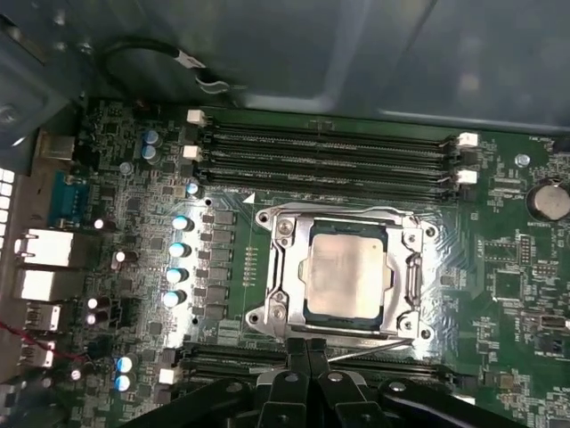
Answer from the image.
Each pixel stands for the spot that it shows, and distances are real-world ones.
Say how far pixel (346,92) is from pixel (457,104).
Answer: about 5.9 centimeters
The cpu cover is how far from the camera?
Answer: about 19.0 centimeters
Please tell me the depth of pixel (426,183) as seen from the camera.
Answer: about 19.9 centimeters
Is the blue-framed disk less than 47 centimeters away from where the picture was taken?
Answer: not visible
